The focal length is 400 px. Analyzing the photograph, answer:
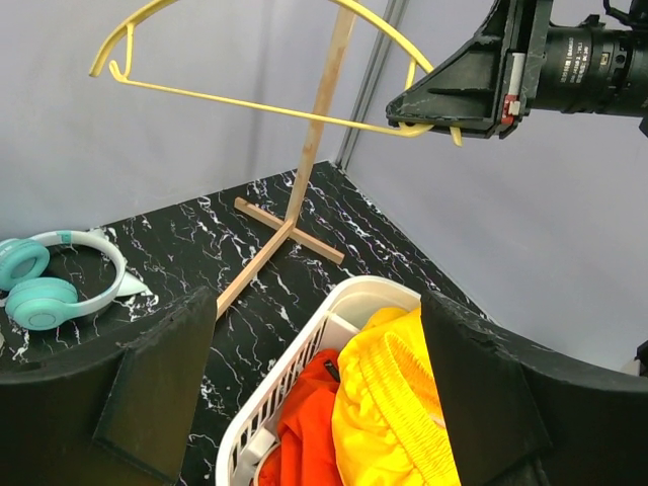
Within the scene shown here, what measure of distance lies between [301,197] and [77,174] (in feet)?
1.296

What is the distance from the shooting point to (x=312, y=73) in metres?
0.840

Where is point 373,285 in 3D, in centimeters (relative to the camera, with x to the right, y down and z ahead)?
(7.7, 6.2, 63.9)

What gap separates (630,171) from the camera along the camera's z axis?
626 mm

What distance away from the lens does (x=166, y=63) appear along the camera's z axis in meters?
0.629

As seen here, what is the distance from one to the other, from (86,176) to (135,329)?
69.7 centimetres

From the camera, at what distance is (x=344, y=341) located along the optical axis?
25.31 inches

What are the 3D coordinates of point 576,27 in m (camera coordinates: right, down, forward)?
(0.178, -0.155, 0.277)

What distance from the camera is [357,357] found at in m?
0.535

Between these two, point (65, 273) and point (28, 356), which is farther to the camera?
point (65, 273)

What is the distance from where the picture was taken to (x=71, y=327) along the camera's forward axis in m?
0.628

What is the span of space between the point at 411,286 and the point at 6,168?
0.753 meters

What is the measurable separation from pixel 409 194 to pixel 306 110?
1.060 feet

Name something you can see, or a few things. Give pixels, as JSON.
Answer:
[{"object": "bare hanger", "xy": [253, 104]}]

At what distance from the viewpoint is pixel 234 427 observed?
0.439 meters

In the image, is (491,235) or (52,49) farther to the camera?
(491,235)

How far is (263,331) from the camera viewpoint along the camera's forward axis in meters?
0.707

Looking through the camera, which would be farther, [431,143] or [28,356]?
[431,143]
